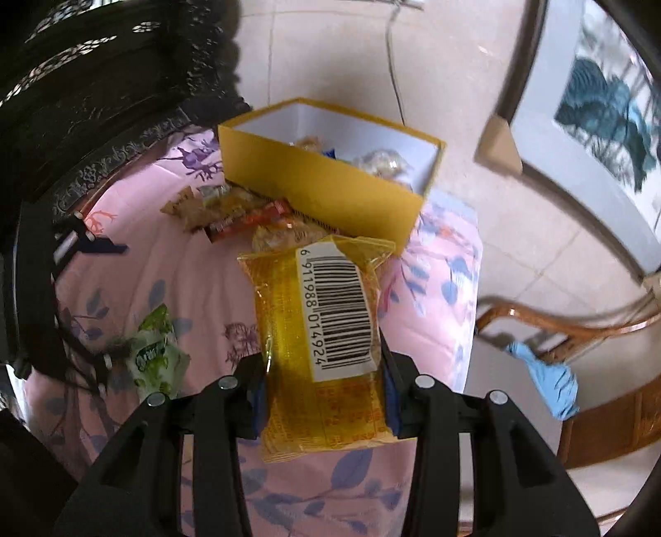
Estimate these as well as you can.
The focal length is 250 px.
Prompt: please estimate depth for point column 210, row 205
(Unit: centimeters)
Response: 34.7 cm

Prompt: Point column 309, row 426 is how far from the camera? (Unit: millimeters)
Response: 82 mm

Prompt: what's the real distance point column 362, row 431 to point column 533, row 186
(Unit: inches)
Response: 21.8 in

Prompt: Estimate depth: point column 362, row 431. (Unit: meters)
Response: 0.082 m

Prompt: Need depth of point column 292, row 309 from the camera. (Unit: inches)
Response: 3.8 in

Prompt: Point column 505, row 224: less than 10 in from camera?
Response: No

